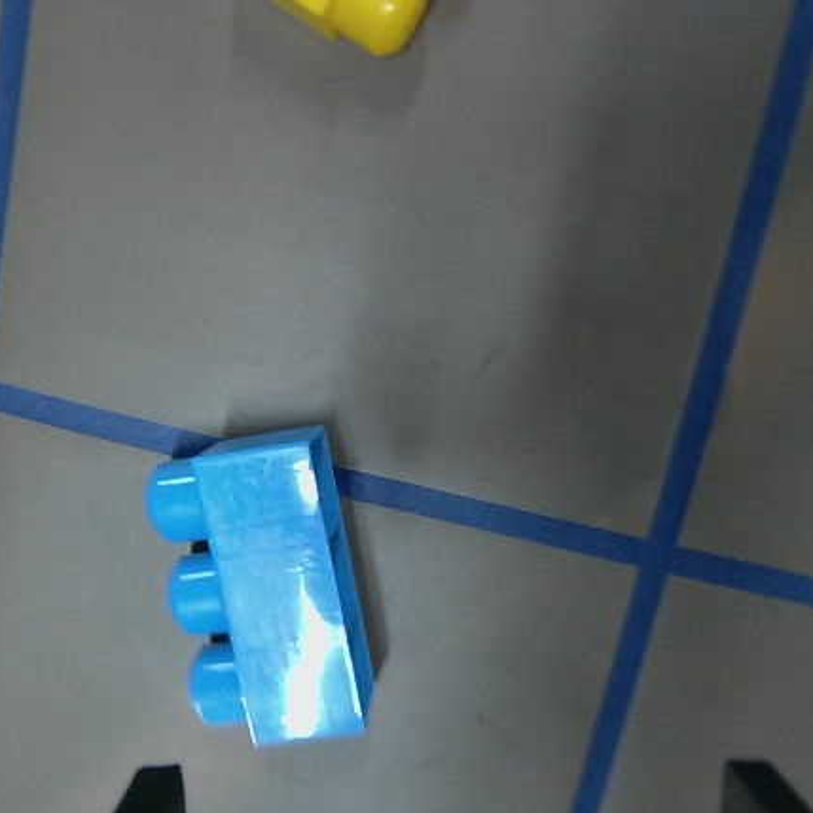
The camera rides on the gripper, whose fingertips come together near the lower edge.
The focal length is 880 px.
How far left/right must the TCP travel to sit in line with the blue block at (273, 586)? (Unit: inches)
left by 1.9 in
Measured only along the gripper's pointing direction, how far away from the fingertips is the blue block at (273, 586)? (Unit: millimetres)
104 mm
